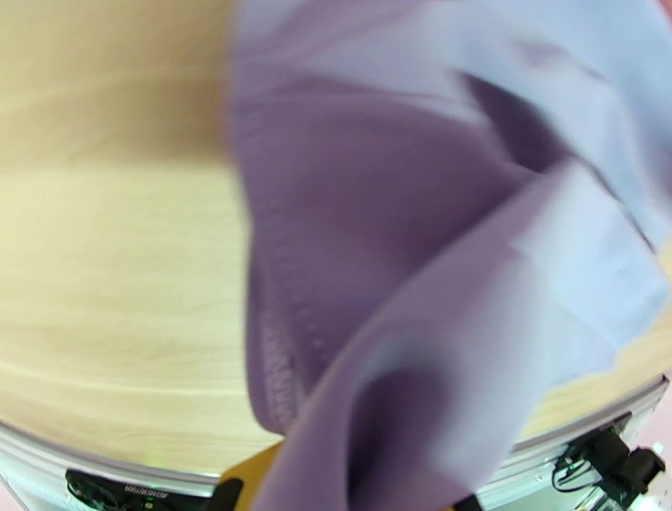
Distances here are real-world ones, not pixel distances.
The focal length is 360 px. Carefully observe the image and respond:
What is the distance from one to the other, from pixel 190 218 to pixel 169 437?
0.164 metres

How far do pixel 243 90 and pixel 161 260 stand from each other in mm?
93

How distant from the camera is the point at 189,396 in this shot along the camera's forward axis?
0.650ft

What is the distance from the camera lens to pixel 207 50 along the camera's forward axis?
0.430 ft

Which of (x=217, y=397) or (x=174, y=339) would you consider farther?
(x=217, y=397)

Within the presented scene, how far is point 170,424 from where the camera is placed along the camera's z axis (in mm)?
204

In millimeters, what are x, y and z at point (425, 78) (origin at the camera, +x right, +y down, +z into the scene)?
(42, -89, 150)

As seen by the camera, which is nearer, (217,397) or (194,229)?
(194,229)

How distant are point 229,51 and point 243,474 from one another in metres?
0.161

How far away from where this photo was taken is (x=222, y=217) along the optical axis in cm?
16.3

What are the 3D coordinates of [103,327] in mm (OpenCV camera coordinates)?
(-139, 38, 170)

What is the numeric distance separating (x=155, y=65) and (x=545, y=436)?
47.7 cm

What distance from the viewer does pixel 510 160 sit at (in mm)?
174

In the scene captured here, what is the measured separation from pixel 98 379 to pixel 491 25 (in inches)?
12.65

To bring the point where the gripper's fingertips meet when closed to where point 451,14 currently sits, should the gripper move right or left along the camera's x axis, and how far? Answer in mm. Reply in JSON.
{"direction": "right", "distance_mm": 54}

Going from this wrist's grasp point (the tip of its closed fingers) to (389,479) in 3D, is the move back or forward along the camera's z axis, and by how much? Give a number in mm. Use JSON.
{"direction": "back", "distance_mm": 23}

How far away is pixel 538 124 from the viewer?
0.569 feet

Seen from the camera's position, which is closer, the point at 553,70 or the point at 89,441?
the point at 553,70

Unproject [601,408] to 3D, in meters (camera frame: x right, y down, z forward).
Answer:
(0.357, 0.197, 0.340)

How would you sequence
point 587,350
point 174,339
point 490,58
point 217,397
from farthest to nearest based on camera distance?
point 587,350 > point 217,397 > point 174,339 > point 490,58

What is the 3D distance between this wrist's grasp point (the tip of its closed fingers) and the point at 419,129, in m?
0.136

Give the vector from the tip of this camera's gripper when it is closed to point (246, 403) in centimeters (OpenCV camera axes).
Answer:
(-6.2, 4.1, 11.7)

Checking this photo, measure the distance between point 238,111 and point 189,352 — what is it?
134mm

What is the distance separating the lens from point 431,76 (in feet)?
0.492

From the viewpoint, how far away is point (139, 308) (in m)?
0.170

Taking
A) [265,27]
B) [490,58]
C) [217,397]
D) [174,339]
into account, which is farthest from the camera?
[217,397]

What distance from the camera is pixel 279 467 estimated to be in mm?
65
